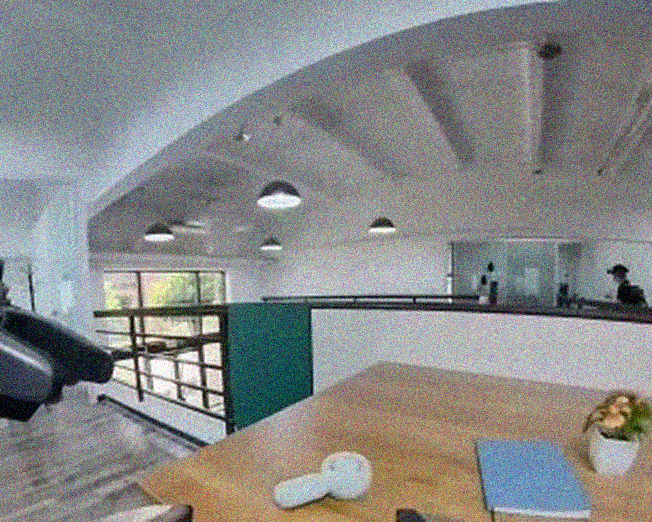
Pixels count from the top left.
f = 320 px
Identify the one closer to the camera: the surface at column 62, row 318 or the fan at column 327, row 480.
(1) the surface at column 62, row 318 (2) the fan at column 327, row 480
2
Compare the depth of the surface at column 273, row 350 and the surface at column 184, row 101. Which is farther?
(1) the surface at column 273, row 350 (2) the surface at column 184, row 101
2
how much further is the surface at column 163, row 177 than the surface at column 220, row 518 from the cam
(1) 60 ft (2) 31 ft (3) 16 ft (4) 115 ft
3
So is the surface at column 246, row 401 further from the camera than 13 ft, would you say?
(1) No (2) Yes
1
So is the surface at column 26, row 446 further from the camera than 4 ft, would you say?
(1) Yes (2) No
1
